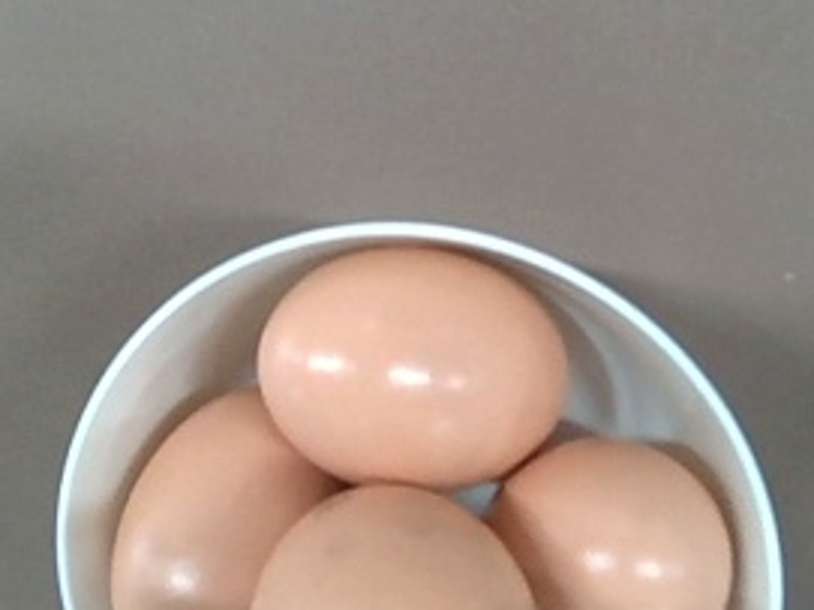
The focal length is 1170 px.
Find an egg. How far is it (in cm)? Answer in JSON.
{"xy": [413, 365], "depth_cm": 18.4}
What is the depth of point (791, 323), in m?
0.22
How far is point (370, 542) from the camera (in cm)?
17.2
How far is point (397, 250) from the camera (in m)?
0.19
